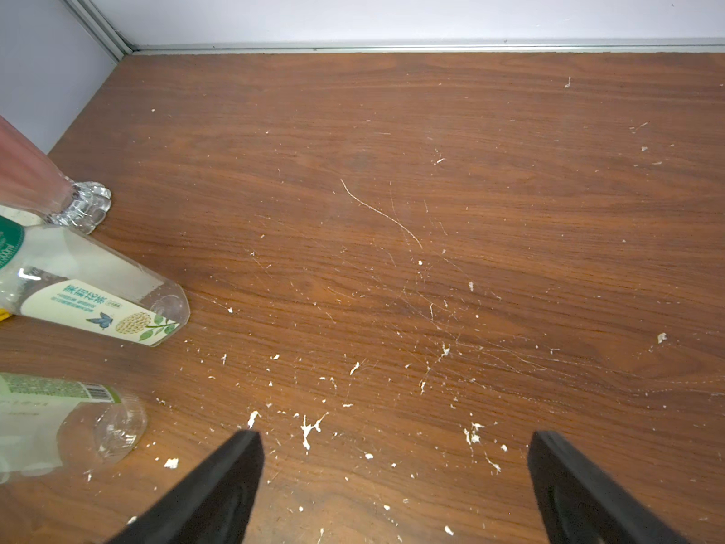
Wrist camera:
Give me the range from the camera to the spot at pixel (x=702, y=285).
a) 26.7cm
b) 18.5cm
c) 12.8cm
a

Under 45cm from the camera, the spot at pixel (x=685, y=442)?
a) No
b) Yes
b

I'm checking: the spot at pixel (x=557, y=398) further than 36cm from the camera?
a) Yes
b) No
b

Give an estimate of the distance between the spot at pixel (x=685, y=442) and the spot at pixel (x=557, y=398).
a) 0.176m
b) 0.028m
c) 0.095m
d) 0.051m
c

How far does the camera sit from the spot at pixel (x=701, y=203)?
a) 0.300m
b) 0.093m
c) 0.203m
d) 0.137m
a

